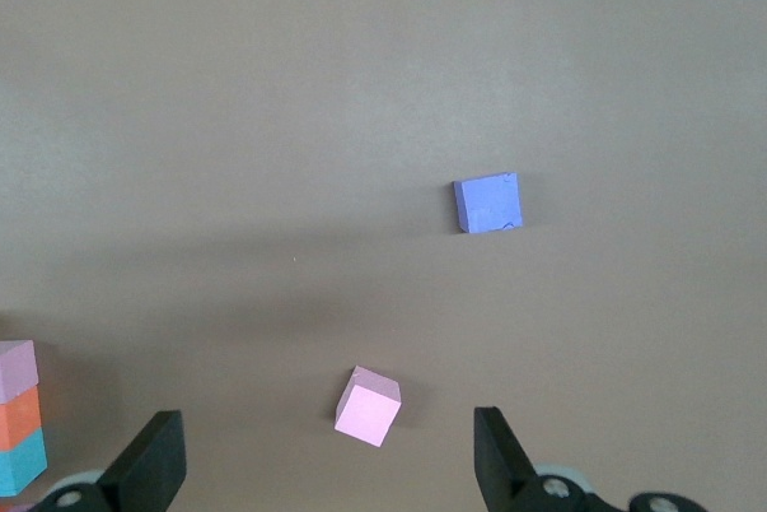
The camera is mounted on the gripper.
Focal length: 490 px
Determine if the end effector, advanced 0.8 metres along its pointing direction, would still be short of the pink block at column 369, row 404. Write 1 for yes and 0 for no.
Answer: 0
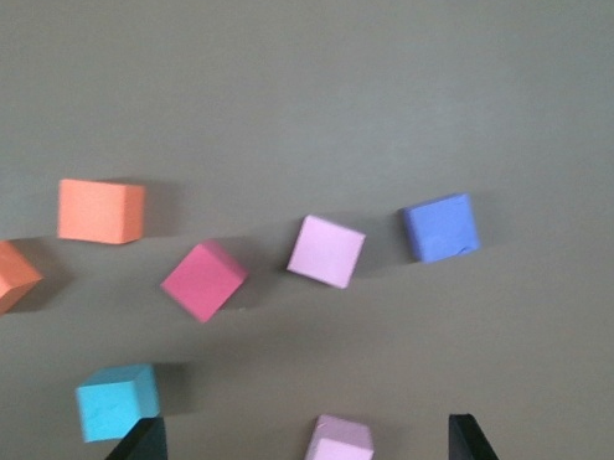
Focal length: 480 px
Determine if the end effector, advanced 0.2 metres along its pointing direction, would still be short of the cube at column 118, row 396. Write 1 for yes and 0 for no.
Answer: 1
